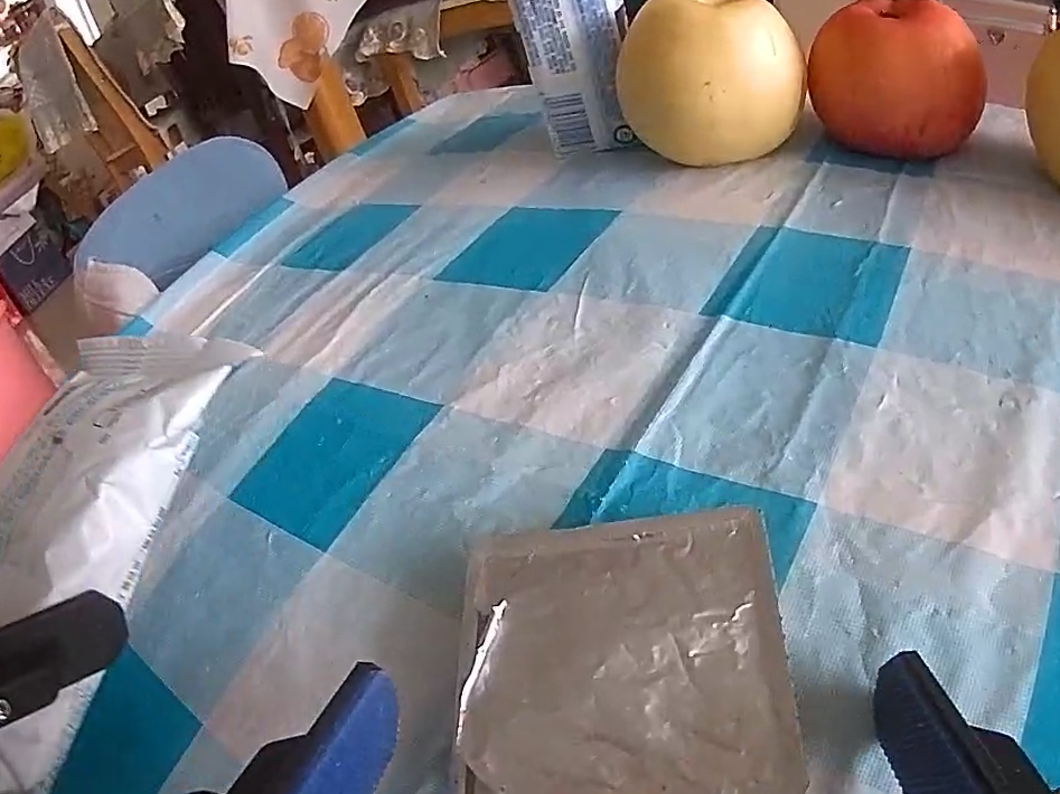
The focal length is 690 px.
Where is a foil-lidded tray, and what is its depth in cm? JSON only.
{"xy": [621, 664], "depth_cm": 12.2}
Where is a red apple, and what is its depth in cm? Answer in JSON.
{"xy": [896, 69], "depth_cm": 21.3}
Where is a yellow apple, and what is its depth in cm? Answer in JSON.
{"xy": [709, 64], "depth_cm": 22.3}
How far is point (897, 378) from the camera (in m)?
0.170
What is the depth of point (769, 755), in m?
0.109
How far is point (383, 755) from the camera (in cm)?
10.5
